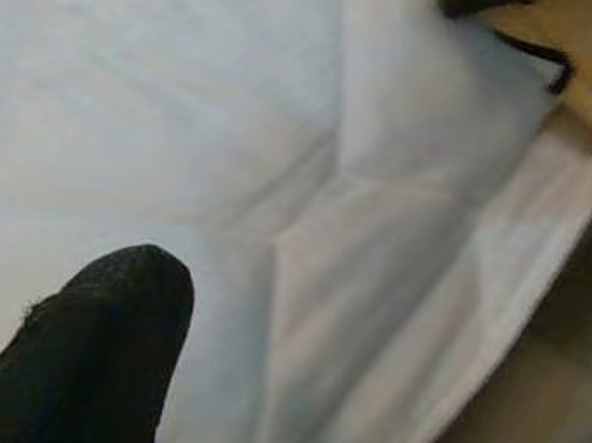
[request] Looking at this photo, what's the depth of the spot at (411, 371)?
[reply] 27.0 centimeters
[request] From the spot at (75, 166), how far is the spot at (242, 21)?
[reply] 7.6 centimeters
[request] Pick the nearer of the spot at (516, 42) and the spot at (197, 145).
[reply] The spot at (197, 145)
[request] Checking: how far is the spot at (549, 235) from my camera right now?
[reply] 29.9 centimeters
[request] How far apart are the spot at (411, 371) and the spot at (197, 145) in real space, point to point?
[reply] 12.0 centimeters
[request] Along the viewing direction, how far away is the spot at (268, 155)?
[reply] 23.2 centimeters
